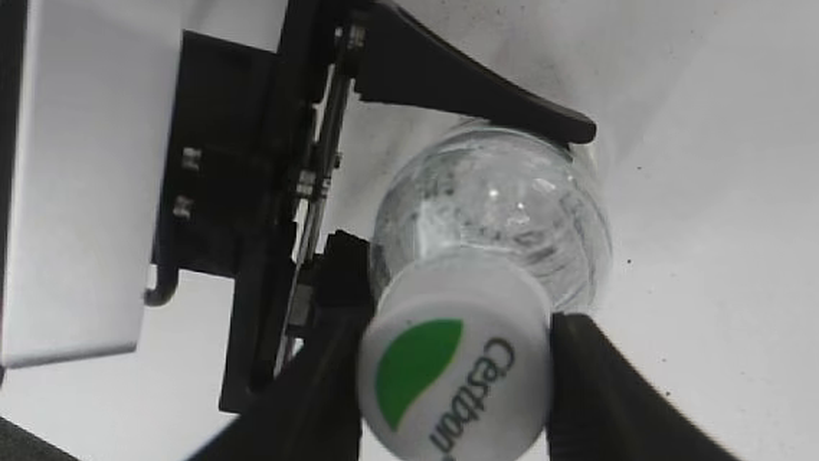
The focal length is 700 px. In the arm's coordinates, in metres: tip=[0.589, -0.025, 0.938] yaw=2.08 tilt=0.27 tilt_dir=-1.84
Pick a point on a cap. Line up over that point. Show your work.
Cap: at (454, 388)
Going straight down, the gripper lands at: (457, 369)
Error right in the image ≈ 0.003 m
Error up in the image ≈ 0.005 m, ignoring height (the point only appears below the landing spot because of the viewpoint)
Image right, in the arm's axes = (cos(yaw), sin(yaw)) = (cos(2.08), sin(2.08)) = (-0.487, 0.873)
Image up, in the arm's axes = (-sin(yaw), cos(yaw)) = (-0.873, -0.487)
Move = error right * image right + error up * image up = 0.003 * (-0.487, 0.873) + 0.005 * (-0.873, -0.487) = (-0.006, 0.000) m
Target = tip + move = (0.589, -0.025) + (-0.006, 0.000) = (0.583, -0.025) m
Length of the move = sqrt((-0.006)^2 + 0.000^2) = 0.006 m
Lined up already (within 0.02 m)? 0.006 < 0.02, so yes
